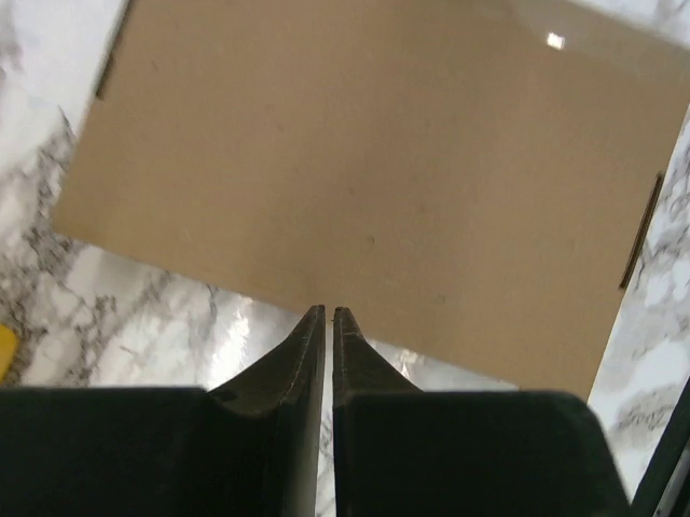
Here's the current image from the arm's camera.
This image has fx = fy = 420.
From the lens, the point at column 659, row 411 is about 275mm away.
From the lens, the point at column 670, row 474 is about 279mm away.
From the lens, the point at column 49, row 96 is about 237mm away.
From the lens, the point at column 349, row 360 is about 95mm away.
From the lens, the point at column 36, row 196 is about 237mm away.
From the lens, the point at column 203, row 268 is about 186mm away.
